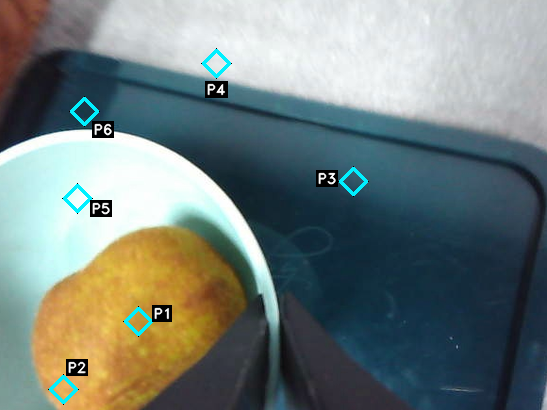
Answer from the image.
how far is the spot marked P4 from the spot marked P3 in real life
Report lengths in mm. 92 millimeters
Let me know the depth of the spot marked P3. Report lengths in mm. 187 millimeters
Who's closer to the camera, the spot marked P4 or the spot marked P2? the spot marked P2
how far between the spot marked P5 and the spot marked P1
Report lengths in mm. 56 millimeters
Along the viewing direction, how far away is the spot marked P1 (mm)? 122 millimeters
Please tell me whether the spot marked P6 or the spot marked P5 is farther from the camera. the spot marked P6
